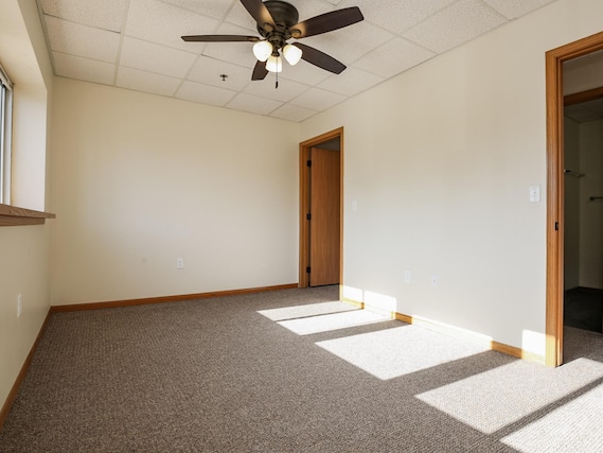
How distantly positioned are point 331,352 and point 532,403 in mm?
1262

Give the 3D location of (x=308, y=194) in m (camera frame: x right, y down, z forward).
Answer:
(0.12, -0.49, 5.18)

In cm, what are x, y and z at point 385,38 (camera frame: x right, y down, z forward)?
(68, -153, 272)

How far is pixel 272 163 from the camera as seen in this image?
194 inches

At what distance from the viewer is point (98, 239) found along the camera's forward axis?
380 cm

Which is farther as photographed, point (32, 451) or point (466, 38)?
point (466, 38)

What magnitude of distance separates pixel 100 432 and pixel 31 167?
232cm

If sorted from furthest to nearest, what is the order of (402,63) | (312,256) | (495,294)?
1. (312,256)
2. (402,63)
3. (495,294)

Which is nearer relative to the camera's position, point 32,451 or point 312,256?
point 32,451

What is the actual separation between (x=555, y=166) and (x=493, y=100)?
0.73 meters

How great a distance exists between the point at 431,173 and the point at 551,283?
52.0 inches

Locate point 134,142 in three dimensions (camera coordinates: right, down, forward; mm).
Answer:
(-1932, -969, 3988)

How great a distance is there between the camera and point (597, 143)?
4690 mm

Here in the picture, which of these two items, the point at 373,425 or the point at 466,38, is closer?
the point at 373,425

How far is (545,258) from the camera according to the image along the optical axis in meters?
2.28

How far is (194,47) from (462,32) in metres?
2.22

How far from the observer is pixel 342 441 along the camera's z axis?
1.47 m

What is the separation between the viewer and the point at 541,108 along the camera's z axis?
2.31m

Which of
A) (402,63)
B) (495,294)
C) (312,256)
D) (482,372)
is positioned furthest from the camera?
(312,256)

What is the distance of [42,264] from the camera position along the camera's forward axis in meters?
3.03

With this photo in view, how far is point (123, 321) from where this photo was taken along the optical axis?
3.30m

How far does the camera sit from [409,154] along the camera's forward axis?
10.8ft

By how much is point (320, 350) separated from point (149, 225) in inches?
103
